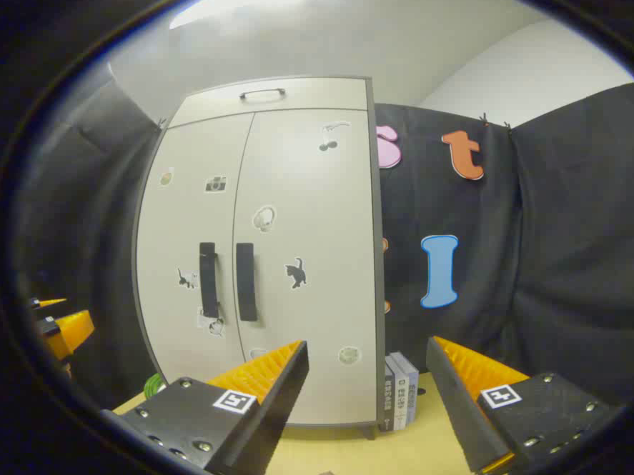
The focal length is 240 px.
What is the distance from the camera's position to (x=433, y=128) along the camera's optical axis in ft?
2.526

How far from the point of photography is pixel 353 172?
42.6cm

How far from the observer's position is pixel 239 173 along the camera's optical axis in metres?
0.421

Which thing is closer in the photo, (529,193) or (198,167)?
(198,167)

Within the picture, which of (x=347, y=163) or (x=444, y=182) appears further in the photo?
(x=444, y=182)

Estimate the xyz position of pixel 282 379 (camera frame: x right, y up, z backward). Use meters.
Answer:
(-0.022, -0.082, -0.097)

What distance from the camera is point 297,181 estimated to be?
42.2 centimetres

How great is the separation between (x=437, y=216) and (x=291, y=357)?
78.9 centimetres

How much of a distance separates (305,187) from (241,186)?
126 millimetres

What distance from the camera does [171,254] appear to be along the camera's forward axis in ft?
1.313

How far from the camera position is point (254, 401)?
69 mm

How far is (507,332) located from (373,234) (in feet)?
2.846

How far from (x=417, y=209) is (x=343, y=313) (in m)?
0.550

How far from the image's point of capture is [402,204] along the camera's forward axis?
772mm

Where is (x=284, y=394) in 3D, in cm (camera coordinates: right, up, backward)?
(-2.2, -9.0, -9.1)

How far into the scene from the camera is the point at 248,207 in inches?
16.29

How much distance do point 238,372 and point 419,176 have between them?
2.809 feet

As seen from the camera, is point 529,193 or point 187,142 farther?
point 529,193

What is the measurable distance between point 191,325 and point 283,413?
400 millimetres

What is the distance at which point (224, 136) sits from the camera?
1.415 feet

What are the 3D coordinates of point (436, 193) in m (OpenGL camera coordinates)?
(0.432, 0.190, -0.750)
